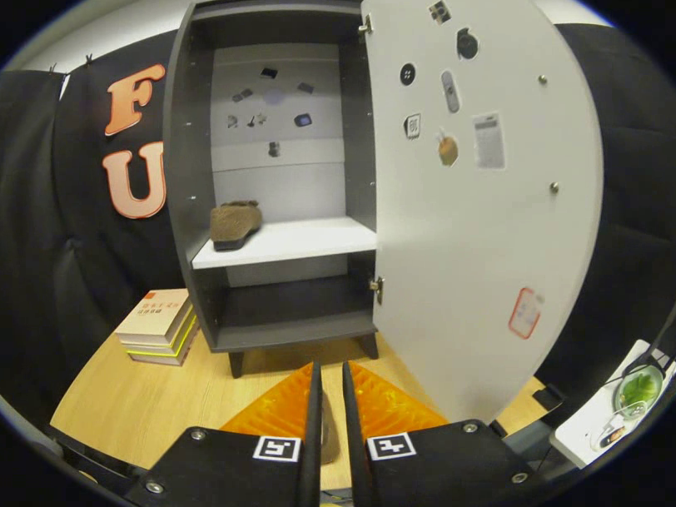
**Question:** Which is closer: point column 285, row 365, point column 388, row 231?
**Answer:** point column 388, row 231

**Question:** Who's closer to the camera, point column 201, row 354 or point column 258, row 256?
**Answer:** point column 258, row 256

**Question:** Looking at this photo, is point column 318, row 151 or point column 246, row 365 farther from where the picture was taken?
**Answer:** point column 318, row 151

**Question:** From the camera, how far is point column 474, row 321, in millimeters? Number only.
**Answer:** 246

